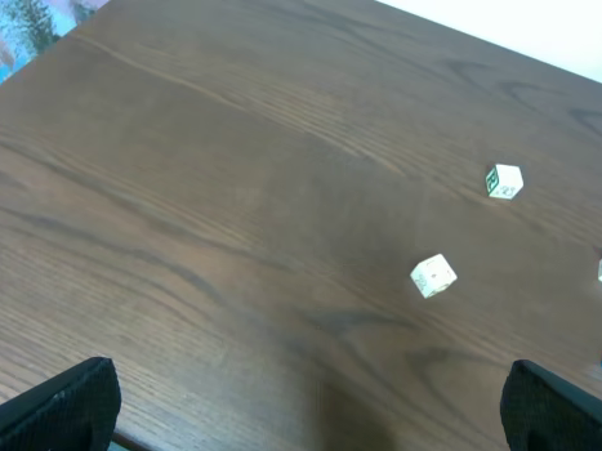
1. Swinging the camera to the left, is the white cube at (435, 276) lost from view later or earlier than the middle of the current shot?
earlier
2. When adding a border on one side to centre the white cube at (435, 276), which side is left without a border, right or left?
left
